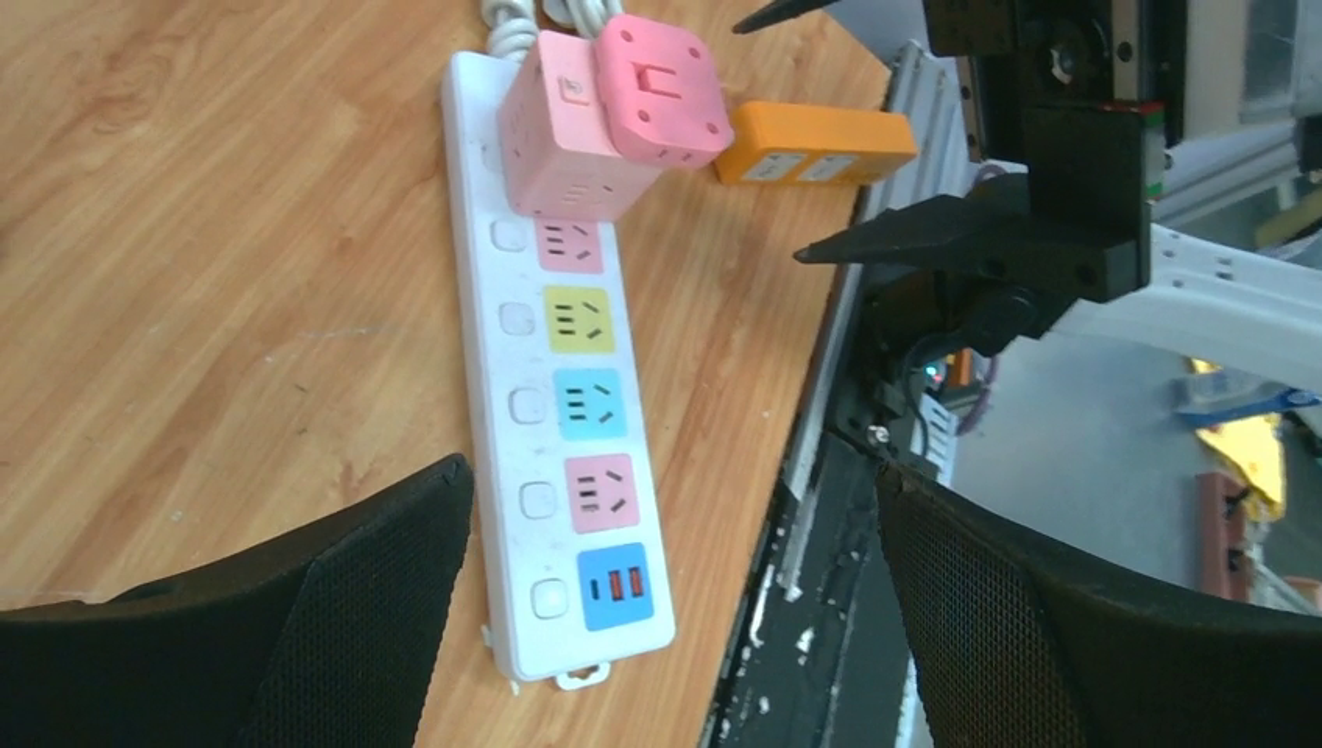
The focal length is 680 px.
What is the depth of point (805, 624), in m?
0.38
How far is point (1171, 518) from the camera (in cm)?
62.8
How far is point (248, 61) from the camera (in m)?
0.31
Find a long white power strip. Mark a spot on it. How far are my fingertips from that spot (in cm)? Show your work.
Where the fingertips would meet: at (669, 464), depth ≈ 14.9 cm
Long white power strip: at (566, 494), depth ≈ 30.0 cm
Forward = object depth − fingertip depth = 30.0 − 14.9 = 15.1 cm
Right of the fingertips ≈ -4.6 cm
Down from the fingertips ≈ 3.2 cm
Straight-line distance = √(forward² + right² + down²) = √(15.1² + (-4.6)² + 3.2²) = 16.1 cm
